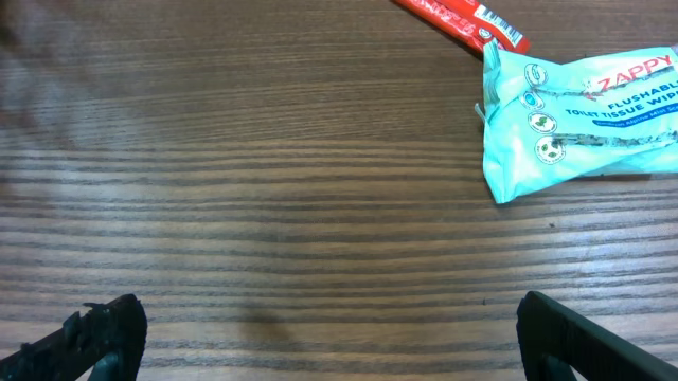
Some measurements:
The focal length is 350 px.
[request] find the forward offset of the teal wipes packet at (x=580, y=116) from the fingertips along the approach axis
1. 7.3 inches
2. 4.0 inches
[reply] 2
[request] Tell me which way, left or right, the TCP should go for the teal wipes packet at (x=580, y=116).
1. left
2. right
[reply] 2
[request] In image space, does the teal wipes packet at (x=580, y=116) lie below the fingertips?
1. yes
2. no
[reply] 2
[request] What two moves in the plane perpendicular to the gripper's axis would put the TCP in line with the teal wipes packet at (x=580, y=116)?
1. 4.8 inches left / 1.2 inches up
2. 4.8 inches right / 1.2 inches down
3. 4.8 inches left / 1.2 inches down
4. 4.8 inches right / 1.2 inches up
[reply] 4
